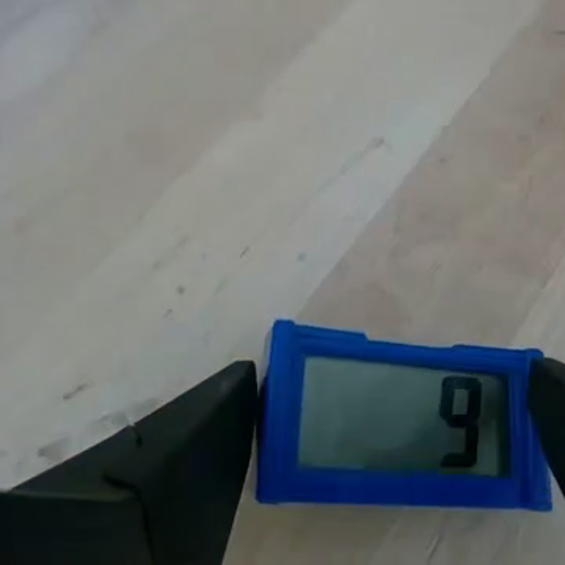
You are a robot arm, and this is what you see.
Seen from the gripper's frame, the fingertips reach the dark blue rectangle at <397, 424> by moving 0.1 cm right, 0.8 cm down and 0.6 cm back.
